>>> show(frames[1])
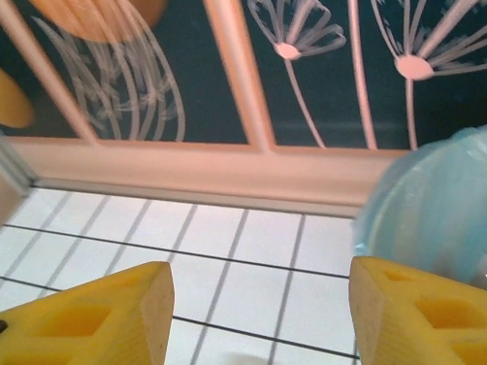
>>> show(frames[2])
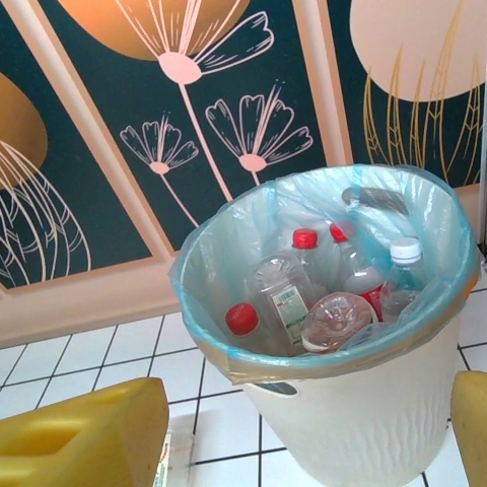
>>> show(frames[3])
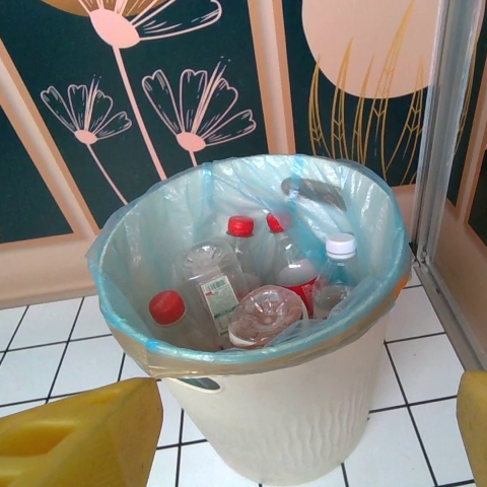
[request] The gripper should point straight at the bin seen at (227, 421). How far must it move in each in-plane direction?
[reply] left 6.1 cm; down 20.2 cm
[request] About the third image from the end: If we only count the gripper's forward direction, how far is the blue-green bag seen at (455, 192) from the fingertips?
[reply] 16.2 cm
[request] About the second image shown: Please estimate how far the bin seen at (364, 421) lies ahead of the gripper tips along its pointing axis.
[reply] 16.4 cm
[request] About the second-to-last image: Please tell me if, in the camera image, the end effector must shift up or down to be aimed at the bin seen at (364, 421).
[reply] down
